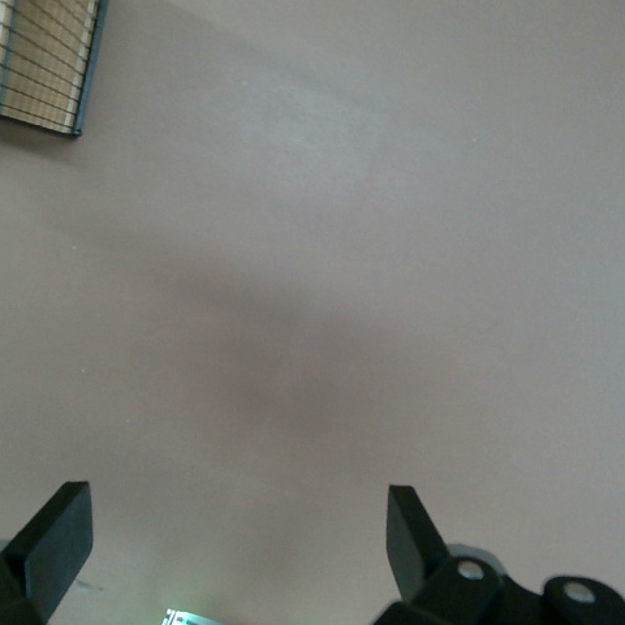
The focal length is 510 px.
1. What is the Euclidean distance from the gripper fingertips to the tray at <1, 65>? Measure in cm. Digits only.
36.3
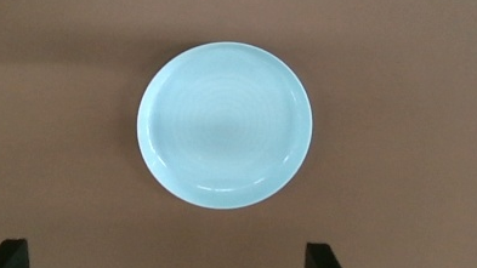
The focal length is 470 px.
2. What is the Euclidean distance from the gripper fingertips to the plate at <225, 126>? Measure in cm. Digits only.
35.0
